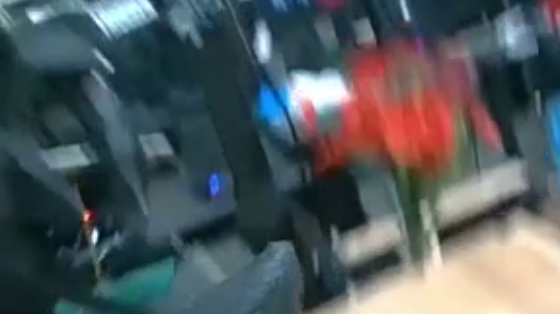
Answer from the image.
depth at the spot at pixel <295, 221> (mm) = 865
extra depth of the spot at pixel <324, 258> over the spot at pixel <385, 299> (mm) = 417
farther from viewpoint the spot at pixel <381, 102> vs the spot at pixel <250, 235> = spot at pixel <250, 235>
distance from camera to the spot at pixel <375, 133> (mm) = 544
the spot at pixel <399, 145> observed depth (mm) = 531
